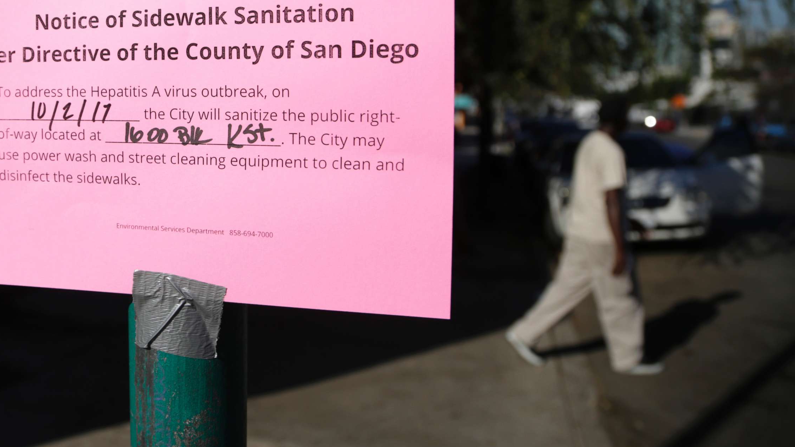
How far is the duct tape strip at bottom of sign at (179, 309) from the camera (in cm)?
45.9
